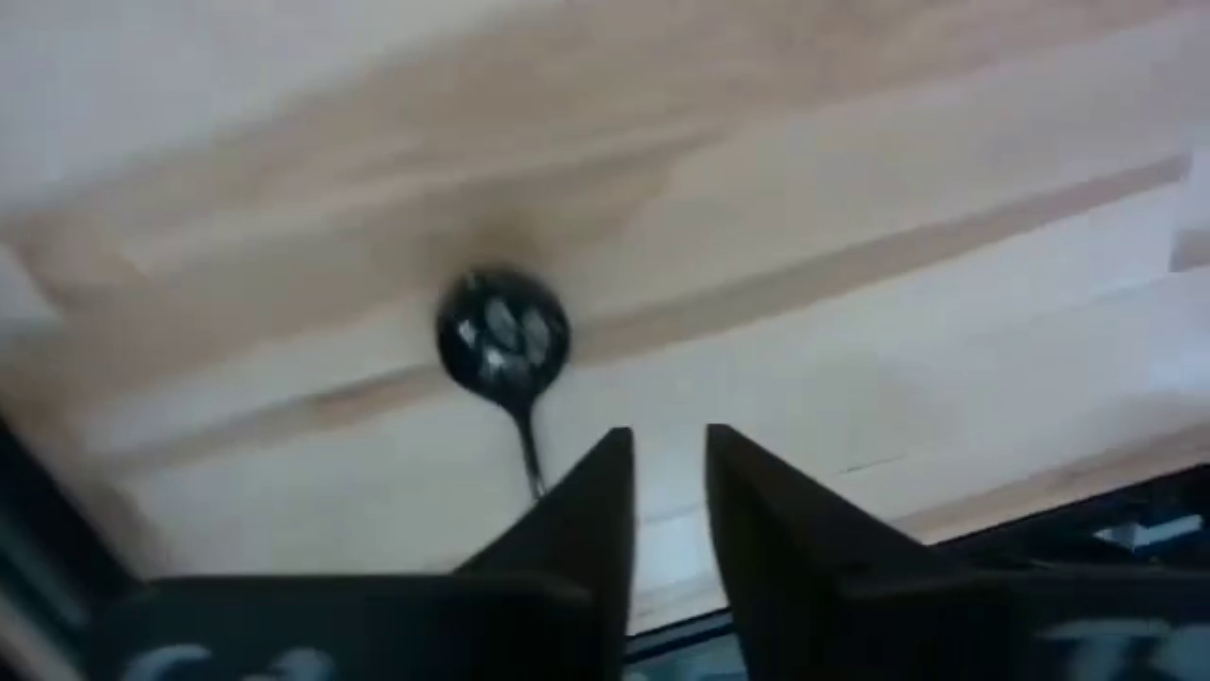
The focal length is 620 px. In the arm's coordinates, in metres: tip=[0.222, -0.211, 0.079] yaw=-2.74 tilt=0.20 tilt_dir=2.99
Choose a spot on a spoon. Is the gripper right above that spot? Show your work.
Spoon: at (501, 318)
Where the gripper would land: (594, 283)
Offset right in the picture ~ -0.029 m
Offset up in the picture ~ -0.006 m
Picture right, in the arm's axes = (cos(yaw), sin(yaw)) = (cos(-2.74), sin(-2.74)) = (-0.920, -0.391)
Picture up, in the arm's axes = (-sin(yaw), cos(yaw)) = (0.391, -0.920)
Move = offset right * picture right + offset up * picture up = -0.029 * (-0.920, -0.391) + (-0.006) * (0.391, -0.920) = (0.024, 0.017) m
Target = tip + move = (0.222, -0.211) + (0.024, 0.017) = (0.246, -0.194) m
Distance to move = sqrt(0.024**2 + 0.017**2) = 0.029 m
Lined up (within 0.02 m)? 0.029 >= 0.02, so no
